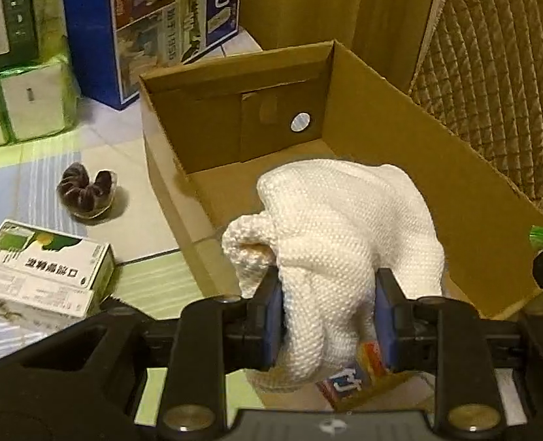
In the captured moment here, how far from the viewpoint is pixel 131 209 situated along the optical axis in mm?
482

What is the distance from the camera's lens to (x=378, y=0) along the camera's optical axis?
0.902 m

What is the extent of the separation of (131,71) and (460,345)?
57.5 centimetres

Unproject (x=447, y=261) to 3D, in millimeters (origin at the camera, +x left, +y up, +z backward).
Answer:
(-163, -40, -437)

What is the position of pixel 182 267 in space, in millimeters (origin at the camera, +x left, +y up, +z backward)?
(81, -43, -439)

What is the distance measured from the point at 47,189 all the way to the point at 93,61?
0.178 m

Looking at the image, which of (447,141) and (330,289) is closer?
(330,289)

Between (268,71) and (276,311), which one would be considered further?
(268,71)

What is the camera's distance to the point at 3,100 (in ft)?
1.616

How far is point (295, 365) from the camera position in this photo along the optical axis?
13.4 centimetres

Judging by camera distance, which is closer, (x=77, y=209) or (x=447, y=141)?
(x=447, y=141)

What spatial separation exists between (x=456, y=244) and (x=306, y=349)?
12.83 inches

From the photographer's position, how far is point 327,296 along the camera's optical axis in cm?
13.8

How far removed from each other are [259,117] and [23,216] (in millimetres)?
271

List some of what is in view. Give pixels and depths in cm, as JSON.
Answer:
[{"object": "white knitted cloth", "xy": [345, 229], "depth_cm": 14.5}, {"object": "open cardboard box", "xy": [410, 136], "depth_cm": 42.9}, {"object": "blue milk carton", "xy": [155, 0], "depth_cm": 55.7}, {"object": "green-and-white carton", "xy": [40, 268], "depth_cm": 38.2}]

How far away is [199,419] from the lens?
0.066m

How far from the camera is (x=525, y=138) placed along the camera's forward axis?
2.479 ft

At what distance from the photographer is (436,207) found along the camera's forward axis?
42.8 centimetres
